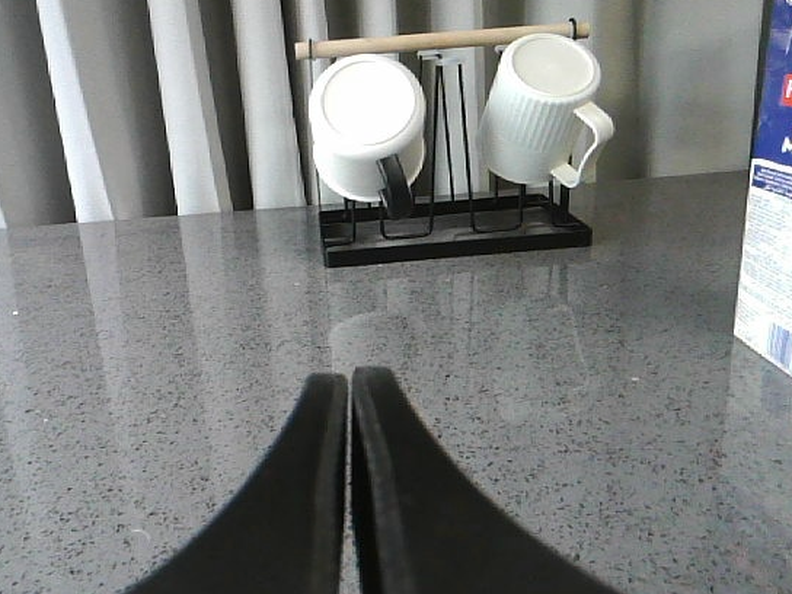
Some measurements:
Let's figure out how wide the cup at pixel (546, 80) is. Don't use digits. Ten centimetres
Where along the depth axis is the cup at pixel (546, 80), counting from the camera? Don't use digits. Fifty-four centimetres
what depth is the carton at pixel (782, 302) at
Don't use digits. Thirty-eight centimetres
